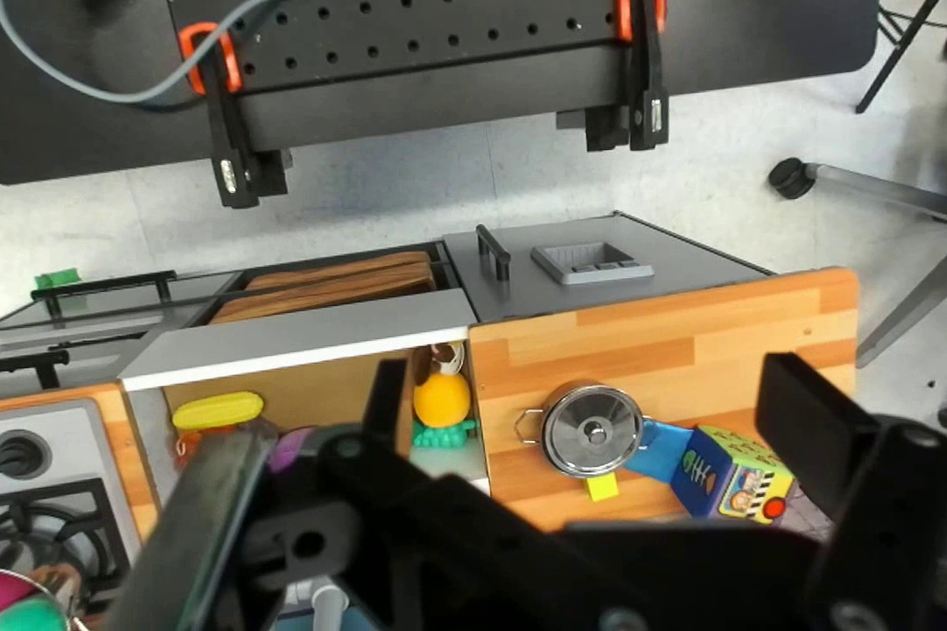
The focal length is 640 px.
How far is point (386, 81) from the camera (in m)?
0.432
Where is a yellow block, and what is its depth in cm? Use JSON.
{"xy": [601, 485], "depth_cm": 67.4}
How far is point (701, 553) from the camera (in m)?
0.090
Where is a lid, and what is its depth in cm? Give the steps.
Pixel: (594, 421)
Edges: (544, 423), (638, 439)
Size in the image = sqrt((638 - 544)^2 + (439 - 423)^2) = 95 px
Actual size ≈ 9.6 cm
Distance from the camera = focal length * actual size / size in the image = 640 * 9.6 / 95 = 64.7 cm
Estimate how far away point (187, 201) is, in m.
1.152
